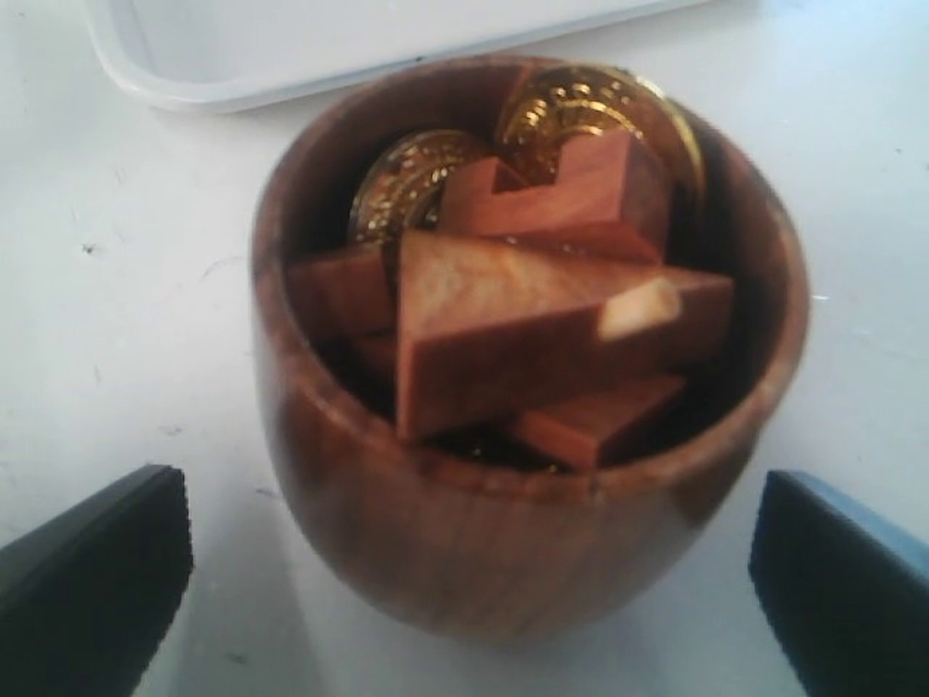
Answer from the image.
the white tray at x=292, y=60 left-right relation to gripper - left
fingertips → the brown wooden cup at x=523, y=481 - 54 mm
the white tray at x=292, y=60 up/down offset (gripper frame) - up by 68 mm
end effector approach offset of the white tray at x=292, y=60 - 123 mm
